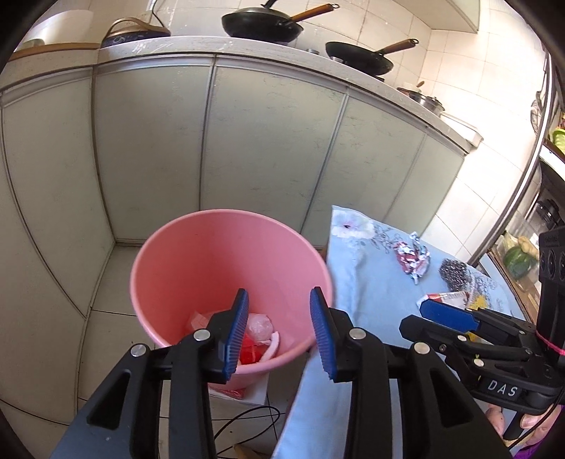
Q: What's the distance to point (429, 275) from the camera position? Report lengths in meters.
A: about 0.321 m
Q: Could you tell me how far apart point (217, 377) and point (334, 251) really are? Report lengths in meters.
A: about 0.269 m
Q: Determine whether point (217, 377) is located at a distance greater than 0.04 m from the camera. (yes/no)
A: yes
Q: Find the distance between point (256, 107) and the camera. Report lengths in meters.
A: about 0.531 m
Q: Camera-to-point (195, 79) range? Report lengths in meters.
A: about 0.432 m
